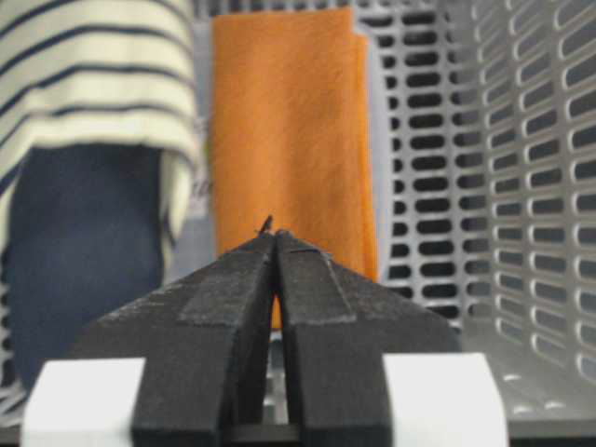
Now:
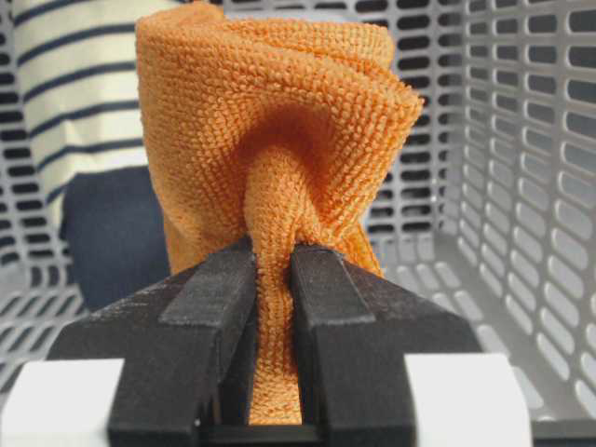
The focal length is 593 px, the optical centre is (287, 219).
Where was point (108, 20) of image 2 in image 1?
out of view
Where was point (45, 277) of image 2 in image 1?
out of view
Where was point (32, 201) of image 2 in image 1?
out of view
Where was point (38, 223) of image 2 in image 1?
out of view
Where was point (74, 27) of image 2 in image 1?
out of view
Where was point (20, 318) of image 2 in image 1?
out of view
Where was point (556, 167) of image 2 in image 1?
out of view
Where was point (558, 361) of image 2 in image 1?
out of view
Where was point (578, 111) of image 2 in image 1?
out of view
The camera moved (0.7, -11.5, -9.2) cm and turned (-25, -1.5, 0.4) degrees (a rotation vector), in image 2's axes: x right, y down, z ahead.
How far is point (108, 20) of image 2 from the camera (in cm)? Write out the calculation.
In image 1: out of view, so can't triangulate
Depth ≈ 30.3 cm
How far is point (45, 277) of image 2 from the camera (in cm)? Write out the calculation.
In image 1: out of view, so can't triangulate
Depth ≈ 47.2 cm
